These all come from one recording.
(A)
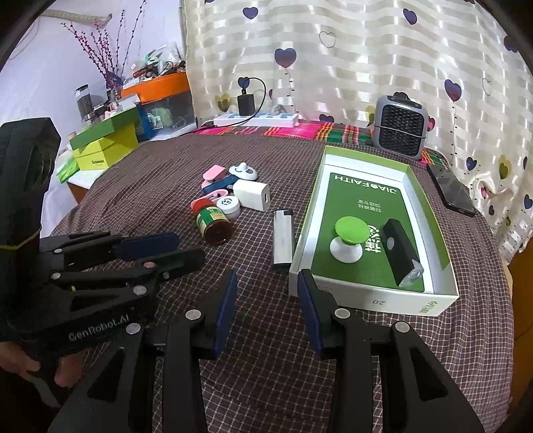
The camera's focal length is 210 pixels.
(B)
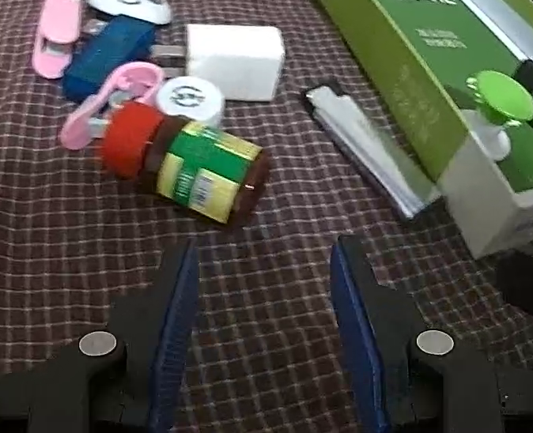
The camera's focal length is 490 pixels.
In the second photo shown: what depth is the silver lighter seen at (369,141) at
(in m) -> 0.199
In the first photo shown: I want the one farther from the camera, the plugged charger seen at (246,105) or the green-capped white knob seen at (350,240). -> plugged charger
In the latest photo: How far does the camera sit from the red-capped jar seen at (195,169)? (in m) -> 0.152
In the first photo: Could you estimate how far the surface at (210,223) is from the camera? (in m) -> 0.192
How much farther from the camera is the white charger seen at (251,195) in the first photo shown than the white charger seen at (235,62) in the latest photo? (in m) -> 0.042
